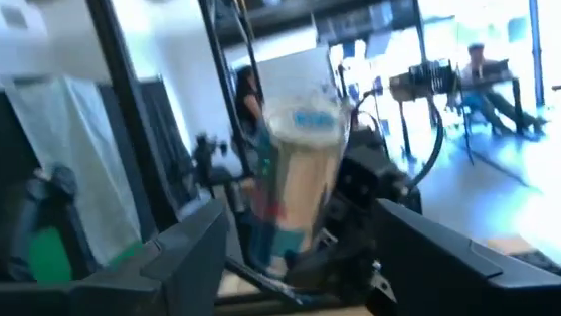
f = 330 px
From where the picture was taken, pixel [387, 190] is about 28.2 centimetres away.
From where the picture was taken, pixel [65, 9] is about 270.2 centimetres away.
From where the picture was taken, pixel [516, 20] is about 344.4 centimetres away.
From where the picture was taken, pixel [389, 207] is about 9.7 centimetres away.
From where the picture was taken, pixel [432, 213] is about 277.6 centimetres away.
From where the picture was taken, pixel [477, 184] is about 309.4 centimetres away.
